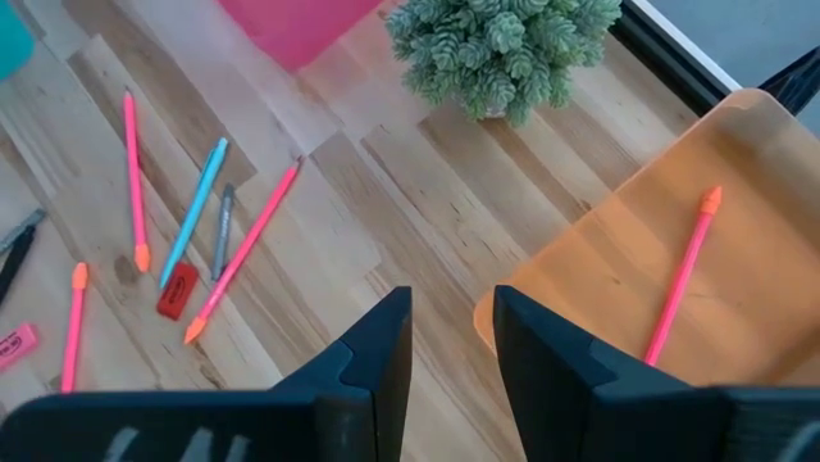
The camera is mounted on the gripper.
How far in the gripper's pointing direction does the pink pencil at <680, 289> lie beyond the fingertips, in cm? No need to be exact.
19
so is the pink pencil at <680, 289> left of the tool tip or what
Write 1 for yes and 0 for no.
0
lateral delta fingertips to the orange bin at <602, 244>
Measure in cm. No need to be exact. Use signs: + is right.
14
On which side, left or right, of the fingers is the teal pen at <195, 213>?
left
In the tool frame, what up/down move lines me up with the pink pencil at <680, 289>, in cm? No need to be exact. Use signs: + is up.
-10
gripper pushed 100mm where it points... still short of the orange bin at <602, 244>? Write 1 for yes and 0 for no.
1
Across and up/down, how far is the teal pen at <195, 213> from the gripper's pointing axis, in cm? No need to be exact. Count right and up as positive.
-21, -6
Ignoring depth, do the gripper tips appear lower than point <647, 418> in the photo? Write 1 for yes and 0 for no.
0
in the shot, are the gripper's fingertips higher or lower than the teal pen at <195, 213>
lower
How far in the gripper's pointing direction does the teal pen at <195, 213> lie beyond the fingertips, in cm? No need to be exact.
26
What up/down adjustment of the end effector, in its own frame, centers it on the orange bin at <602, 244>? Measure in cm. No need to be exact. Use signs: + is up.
-7
